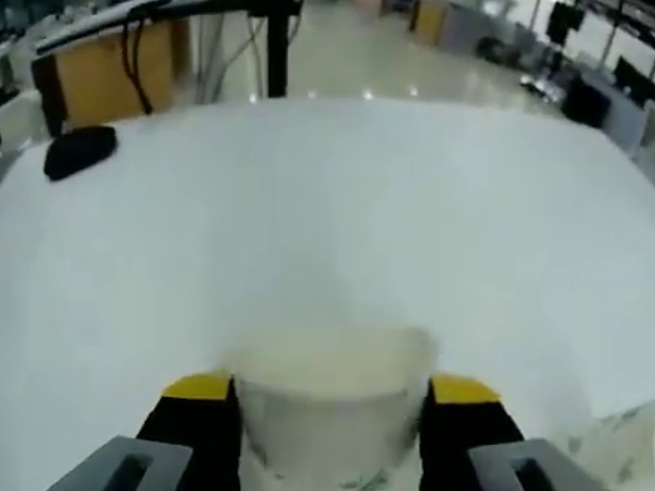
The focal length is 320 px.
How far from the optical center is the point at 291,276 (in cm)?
20.6

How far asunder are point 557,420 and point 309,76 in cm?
306.2

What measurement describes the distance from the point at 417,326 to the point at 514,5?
587.7 cm

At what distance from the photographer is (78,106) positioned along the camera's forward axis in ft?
4.266

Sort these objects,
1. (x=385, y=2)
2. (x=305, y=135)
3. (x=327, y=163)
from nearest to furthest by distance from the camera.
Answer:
1. (x=327, y=163)
2. (x=305, y=135)
3. (x=385, y=2)

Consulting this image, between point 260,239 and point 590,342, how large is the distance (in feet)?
0.911

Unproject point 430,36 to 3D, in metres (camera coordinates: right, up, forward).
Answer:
(1.676, 3.371, 4.126)

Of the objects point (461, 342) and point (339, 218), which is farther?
point (339, 218)

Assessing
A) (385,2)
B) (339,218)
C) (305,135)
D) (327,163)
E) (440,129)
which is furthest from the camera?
(385,2)

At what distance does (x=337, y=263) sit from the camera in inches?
8.55

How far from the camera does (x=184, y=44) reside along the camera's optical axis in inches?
58.63

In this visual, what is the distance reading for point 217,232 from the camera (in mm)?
225

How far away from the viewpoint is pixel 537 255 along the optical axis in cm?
24.0

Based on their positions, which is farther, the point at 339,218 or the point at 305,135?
the point at 305,135

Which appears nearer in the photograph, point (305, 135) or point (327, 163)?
point (327, 163)

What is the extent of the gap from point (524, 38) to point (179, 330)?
6040 millimetres

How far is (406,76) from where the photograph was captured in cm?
293.8

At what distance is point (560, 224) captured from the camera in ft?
0.897

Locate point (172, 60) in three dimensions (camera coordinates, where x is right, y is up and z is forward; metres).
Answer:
(-0.830, 0.979, 1.329)

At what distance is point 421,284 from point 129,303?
0.652 feet

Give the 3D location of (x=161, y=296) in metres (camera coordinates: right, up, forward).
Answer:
(-0.108, -0.034, 0.185)

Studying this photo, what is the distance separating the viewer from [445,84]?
116.91 inches

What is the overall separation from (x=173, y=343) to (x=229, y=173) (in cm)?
16.1
